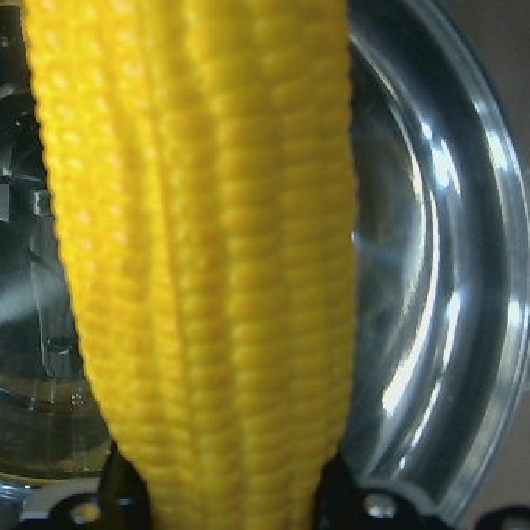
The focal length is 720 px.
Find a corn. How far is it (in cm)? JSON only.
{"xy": [189, 53], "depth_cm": 9.3}
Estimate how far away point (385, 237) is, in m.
0.227
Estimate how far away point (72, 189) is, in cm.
10.5
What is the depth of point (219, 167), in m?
0.097
